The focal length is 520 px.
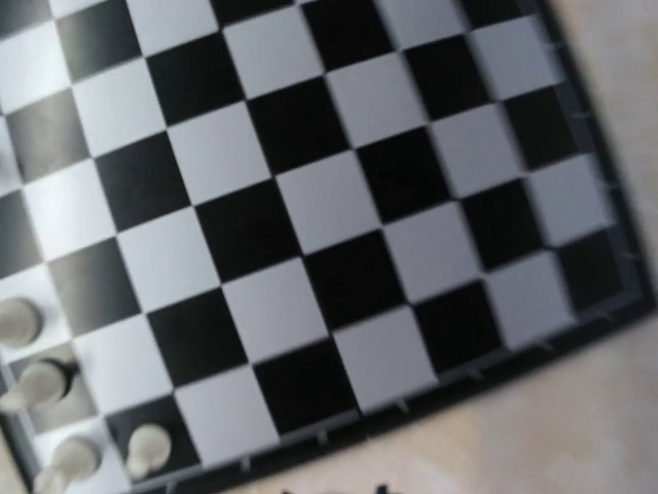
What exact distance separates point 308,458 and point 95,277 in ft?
0.355

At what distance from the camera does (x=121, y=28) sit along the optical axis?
0.194 m

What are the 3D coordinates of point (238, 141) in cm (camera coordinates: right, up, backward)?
(-3.3, 4.0, -19.6)

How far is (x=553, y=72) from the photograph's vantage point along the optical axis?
0.678ft

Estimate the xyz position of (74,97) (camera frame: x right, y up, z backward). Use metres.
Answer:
(-0.099, 0.060, -0.192)

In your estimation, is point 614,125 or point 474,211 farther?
point 614,125

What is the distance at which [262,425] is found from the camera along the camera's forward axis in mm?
195

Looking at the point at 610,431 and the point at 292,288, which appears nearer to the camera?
the point at 292,288

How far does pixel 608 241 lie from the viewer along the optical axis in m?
0.206

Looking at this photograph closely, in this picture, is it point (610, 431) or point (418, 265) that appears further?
point (610, 431)

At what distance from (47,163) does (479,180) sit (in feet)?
0.561

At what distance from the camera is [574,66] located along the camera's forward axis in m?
0.207

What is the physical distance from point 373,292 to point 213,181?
7.4 centimetres

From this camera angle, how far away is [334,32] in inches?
7.89

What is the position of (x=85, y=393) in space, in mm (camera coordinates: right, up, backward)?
(-93, -57, -190)

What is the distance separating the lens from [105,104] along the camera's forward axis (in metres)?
0.193

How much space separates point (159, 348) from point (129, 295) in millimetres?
23

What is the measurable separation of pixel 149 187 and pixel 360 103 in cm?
8.7

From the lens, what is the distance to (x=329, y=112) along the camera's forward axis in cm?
19.9

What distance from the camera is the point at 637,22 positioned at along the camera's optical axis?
0.750 ft
